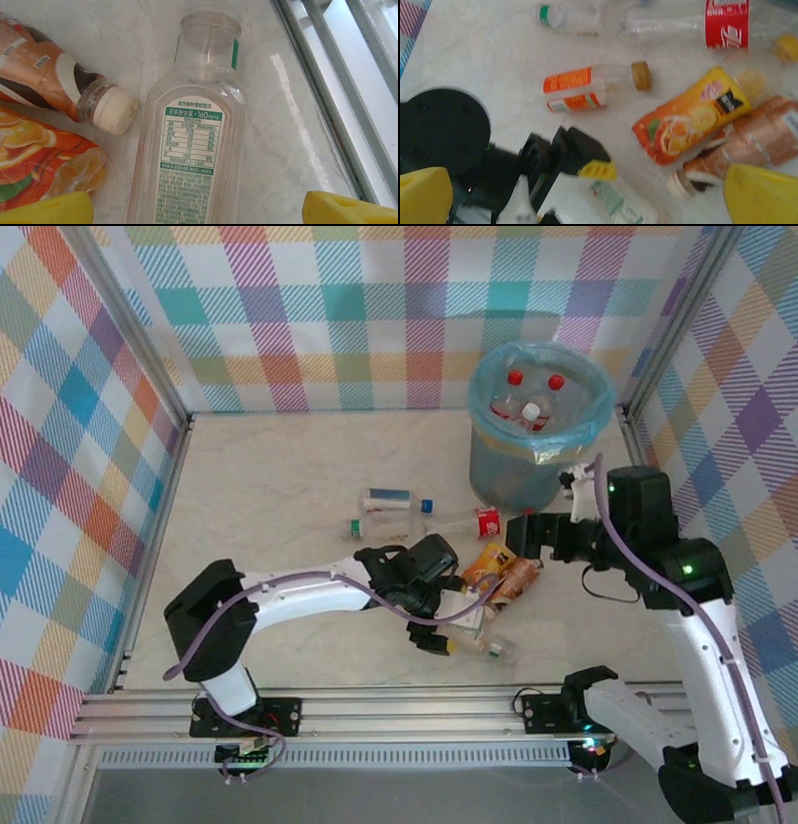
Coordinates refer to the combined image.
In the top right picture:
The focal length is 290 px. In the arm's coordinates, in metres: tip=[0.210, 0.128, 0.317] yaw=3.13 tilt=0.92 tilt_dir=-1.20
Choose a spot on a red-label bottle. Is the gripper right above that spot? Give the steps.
Red-label bottle: pixel (703, 26)
Spot straight below the gripper: (695, 182)
Gap right in the image: about 0.037 m
Gap up in the image: about 0.175 m
Image right, in the arm's axes = (cos(yaw), sin(yaw)) = (cos(3.13), sin(3.13)) = (-1.000, 0.012)
Image up, in the arm's axes = (-sin(yaw), cos(yaw)) = (-0.012, -1.000)
Move = gap right * image right + gap up * image up = 0.037 * (-1.000, 0.012) + 0.175 * (-0.012, -1.000) = (-0.039, -0.175) m
New position = tip + move = (0.210, 0.128) + (-0.039, -0.175) = (0.171, -0.047) m
Length of the move = sqrt((-0.039)^2 + (-0.175)^2) = 0.179 m
Lined up (within 0.02 m)? 0.179 >= 0.02, so no
